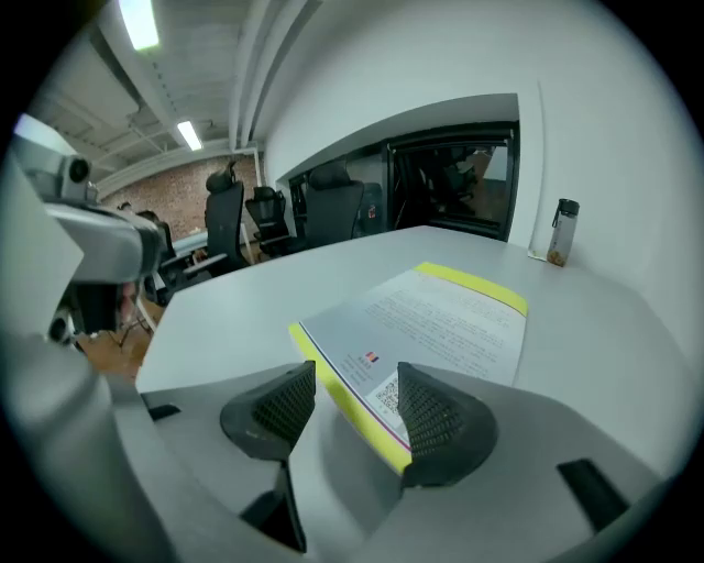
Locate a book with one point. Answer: column 440, row 319
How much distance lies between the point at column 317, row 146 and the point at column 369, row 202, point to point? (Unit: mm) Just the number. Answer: 741
